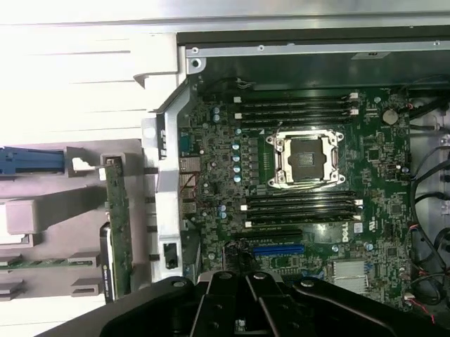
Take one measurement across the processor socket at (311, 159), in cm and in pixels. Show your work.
Physical size ≈ 8.3 cm
Endpoints: (274, 161), (338, 158)
Apparent size = sqrt((338 - 274)^2 + (161 - 158)^2) = 64 px
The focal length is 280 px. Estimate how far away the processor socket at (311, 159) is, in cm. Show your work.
Distance from the camera = focal length * physical size / apparent size = 280 * 8.3 / 64 = 36.3 cm
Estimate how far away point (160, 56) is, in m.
0.204
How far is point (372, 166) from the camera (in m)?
0.365
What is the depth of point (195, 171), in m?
0.329
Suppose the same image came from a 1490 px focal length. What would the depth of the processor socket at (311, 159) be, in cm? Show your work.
Distance from the camera = focal length * physical size / apparent size = 1490 * 8.3 / 64 = 193.2 cm
